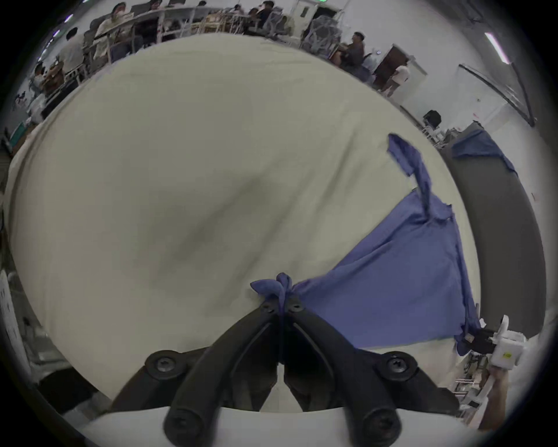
Guess how far the spot at (402, 116) is from the lens.
Answer:
29.8 in.
